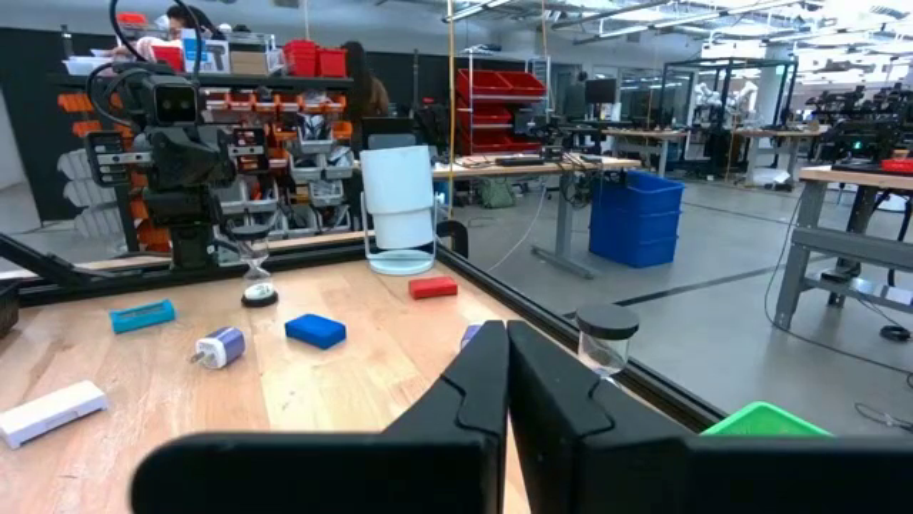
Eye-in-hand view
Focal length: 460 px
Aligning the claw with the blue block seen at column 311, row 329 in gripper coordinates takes 172 millimeters to the left and 194 millimeters down.
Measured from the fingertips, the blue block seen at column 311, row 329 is 434 millimeters away.
